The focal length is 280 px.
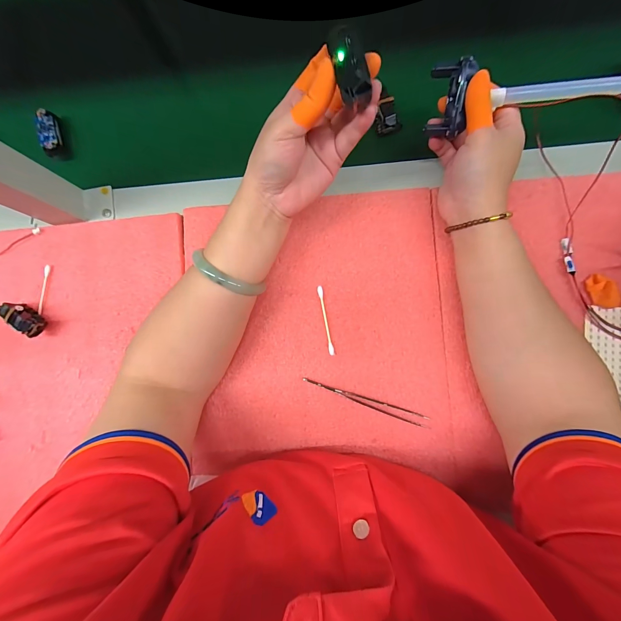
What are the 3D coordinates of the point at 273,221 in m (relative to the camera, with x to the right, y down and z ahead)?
(-0.032, -0.078, 0.247)

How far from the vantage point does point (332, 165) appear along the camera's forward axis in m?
0.242

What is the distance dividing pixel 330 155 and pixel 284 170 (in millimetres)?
46

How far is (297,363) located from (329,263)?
11.2cm

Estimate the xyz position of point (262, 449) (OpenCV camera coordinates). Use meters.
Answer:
(-0.050, 0.145, 0.296)

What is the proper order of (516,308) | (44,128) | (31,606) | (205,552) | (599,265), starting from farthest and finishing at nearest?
(44,128), (599,265), (516,308), (205,552), (31,606)

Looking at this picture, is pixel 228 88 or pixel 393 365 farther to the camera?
pixel 228 88

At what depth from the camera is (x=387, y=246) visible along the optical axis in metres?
0.300

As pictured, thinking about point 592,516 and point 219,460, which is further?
point 219,460

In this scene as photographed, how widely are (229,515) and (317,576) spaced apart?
0.065 meters

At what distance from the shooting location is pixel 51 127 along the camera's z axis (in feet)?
1.059

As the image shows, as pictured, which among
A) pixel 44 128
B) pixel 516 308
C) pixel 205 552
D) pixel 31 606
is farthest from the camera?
pixel 44 128

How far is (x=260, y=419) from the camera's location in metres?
0.299

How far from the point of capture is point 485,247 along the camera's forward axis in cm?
24.7

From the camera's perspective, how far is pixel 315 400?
0.298 metres

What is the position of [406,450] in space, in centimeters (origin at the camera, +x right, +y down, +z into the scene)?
(9.8, 14.3, 29.0)

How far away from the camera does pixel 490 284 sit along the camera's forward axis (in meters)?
0.249

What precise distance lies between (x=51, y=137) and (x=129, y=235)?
5.84 inches

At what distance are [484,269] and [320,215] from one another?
0.167 metres

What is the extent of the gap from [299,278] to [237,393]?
0.459 feet

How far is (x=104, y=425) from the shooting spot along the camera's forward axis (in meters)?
0.217

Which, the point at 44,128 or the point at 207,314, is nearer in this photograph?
the point at 207,314

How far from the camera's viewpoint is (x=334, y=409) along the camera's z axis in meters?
0.296
